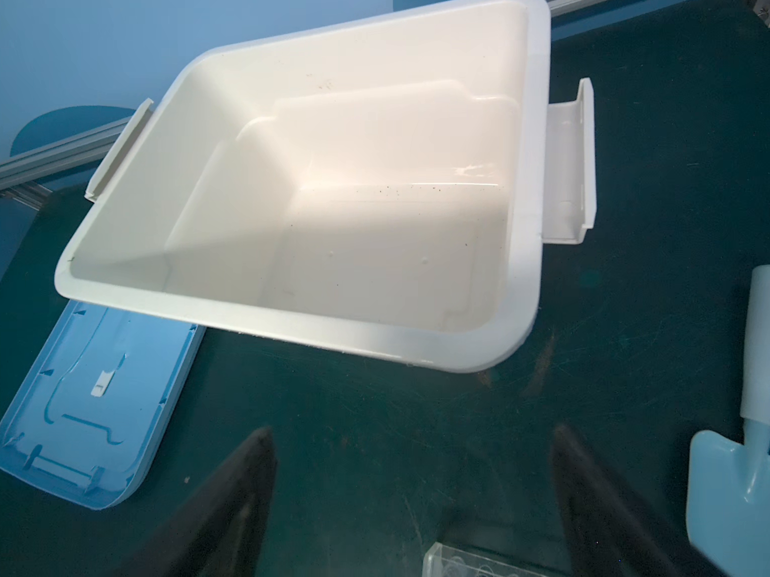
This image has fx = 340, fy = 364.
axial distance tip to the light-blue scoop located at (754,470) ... 6.8 centimeters
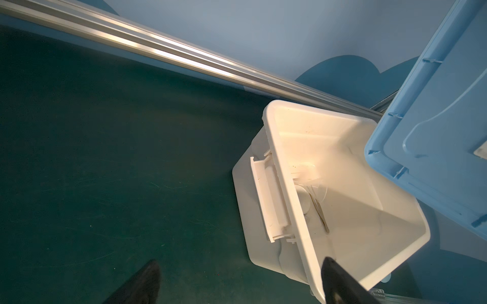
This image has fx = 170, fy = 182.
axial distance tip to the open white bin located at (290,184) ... 9.8 centimeters
